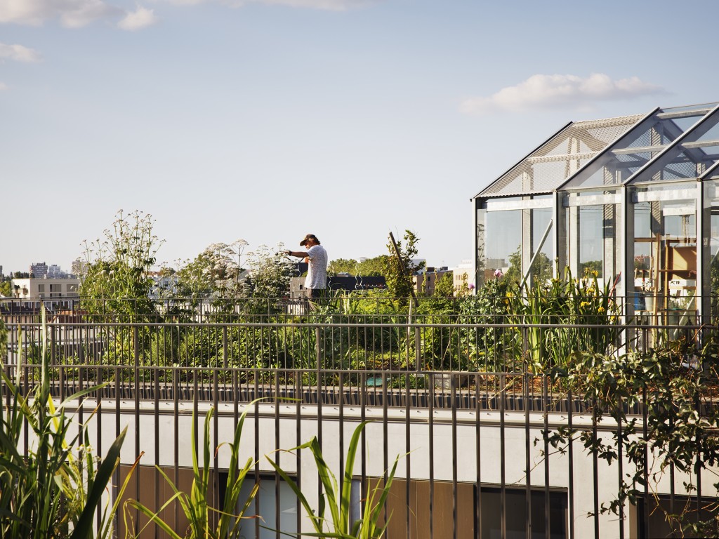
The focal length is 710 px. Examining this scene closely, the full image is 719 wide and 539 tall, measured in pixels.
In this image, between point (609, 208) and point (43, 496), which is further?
point (609, 208)

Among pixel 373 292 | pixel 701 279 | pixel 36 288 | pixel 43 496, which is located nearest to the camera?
pixel 43 496

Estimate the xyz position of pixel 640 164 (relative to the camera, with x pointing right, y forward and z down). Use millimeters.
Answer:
(4496, 11352, -1678)

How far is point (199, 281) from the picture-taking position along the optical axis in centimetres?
1296

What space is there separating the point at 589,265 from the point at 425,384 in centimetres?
403

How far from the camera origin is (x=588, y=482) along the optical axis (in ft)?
23.3

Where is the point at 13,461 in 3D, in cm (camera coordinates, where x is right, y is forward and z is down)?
(-142, 291, 79)

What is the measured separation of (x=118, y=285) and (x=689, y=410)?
420 inches

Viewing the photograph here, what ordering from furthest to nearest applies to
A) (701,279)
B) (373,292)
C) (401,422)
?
(373,292), (701,279), (401,422)

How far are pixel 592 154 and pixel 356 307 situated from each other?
5204 mm

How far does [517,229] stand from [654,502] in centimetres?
685

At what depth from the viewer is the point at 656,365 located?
159 inches

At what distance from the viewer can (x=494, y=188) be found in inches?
528

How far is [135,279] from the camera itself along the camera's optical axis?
489 inches

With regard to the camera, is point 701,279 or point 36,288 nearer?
point 701,279

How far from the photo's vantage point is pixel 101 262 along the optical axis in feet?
42.3

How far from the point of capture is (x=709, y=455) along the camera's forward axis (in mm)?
3832

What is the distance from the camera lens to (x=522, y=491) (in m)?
7.58

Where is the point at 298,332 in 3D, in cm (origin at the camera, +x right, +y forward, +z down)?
(-91, 1061, 94)

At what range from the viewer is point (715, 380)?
469 cm

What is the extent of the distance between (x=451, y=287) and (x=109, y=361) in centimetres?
1198

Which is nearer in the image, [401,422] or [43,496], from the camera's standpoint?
[43,496]

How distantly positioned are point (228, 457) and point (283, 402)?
109 centimetres
